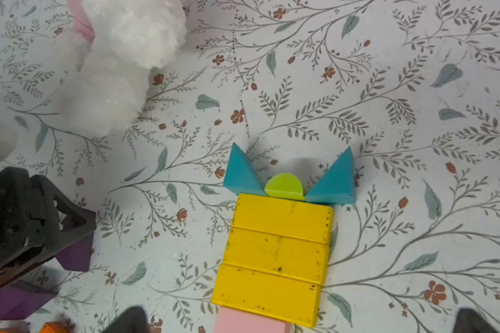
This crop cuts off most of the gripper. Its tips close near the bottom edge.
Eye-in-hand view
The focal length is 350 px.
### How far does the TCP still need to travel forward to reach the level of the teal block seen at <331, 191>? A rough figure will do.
18 cm

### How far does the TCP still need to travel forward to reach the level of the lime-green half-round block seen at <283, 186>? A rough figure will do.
19 cm

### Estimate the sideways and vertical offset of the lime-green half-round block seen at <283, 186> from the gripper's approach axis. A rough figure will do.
2 cm left, 9 cm down

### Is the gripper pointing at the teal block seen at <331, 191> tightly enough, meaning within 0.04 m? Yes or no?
no

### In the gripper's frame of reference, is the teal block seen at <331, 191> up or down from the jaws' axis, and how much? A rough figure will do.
8 cm down

